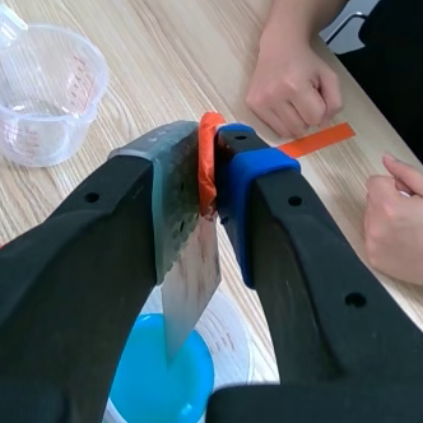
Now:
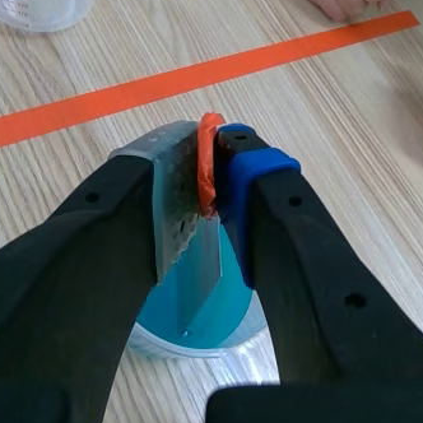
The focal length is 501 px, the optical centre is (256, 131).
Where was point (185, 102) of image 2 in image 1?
hidden
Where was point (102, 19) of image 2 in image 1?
[90, 150]
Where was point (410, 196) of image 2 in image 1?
hidden
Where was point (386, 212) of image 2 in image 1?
hidden
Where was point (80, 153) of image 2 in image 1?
hidden
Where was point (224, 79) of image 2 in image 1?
hidden
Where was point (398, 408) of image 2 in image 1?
on the gripper
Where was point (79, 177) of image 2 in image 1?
hidden
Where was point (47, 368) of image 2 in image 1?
on the gripper
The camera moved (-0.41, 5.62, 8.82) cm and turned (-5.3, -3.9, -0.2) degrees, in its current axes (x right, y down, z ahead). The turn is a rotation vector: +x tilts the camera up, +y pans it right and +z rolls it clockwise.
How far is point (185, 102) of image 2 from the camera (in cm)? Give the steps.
Same point in image 1: hidden, so can't triangulate
Depth by eye ≈ 35.0 cm
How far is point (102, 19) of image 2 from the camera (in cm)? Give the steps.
Same point in image 1: (90, 150)
Lens distortion: small
Without the rotation = (90, 150) rotated by (5.3, 3.9, 0.2) degrees = (127, 103)
Shift in y = 103 - 19 = 84 px
Pixels from centre = 103 - 131 = -28 px
Depth = (focal length · move down - pixels from centre · move ahead) / shift = (501 · 5.62 - (-28) · 8.82) / 84 = (2815.62 - (-246.96)) / 84 = 3062.58 / 84 = 36.5 cm
